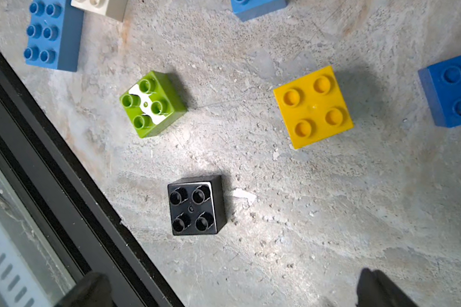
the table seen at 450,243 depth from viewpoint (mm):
176
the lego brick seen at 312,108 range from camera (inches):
6.2
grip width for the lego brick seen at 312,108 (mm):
31
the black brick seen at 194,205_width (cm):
3.5
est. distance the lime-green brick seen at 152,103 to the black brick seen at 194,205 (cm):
6.6
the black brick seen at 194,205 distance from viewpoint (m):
0.199
